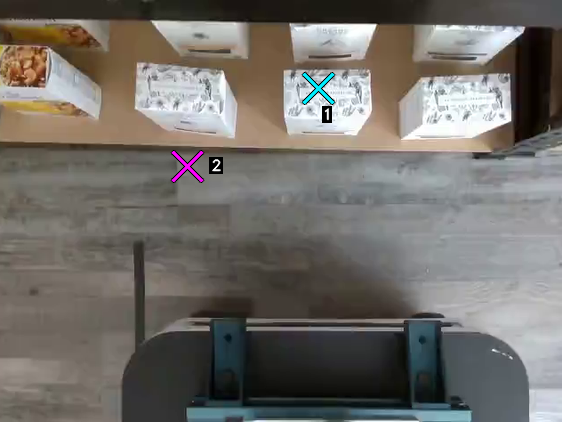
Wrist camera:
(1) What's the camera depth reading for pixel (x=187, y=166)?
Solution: roughly 99.5 cm
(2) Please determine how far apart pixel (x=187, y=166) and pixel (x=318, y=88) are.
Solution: roughly 33.3 cm
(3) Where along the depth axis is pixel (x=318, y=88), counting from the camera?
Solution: roughly 77.0 cm
